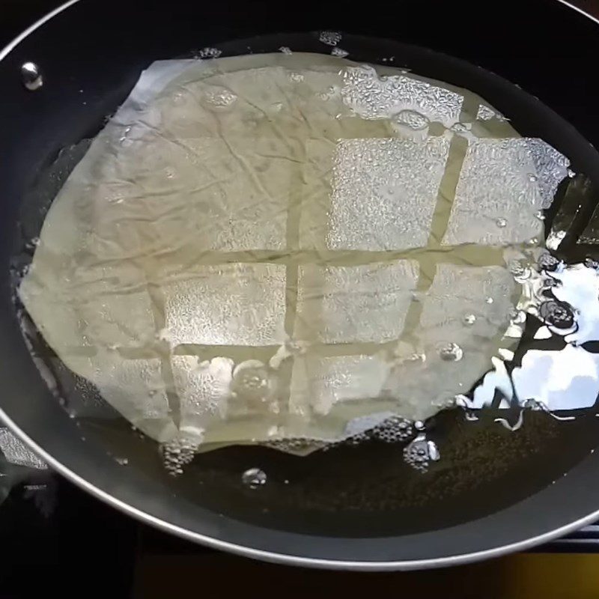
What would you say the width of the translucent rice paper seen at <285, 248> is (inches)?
8.1 inches
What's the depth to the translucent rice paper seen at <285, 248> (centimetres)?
43.9 centimetres
